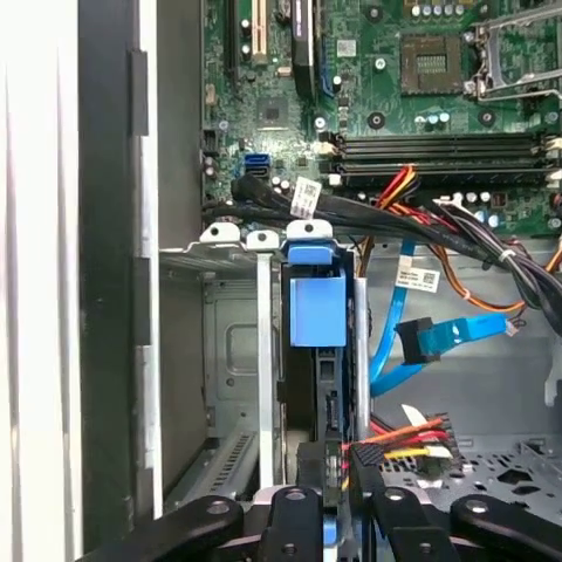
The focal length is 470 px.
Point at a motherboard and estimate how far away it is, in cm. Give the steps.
Pixel: (334, 93)
Edges: (204, 118), (561, 118)
Size in the image = 561 - 204 = 357 px
Real size ≈ 24.4 cm
Depth = focal length * real size / size in the image = 470 * 24.4 / 357 = 32.1 cm
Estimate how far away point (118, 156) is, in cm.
16.4
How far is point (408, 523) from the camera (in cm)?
10.0
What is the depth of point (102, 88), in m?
0.165
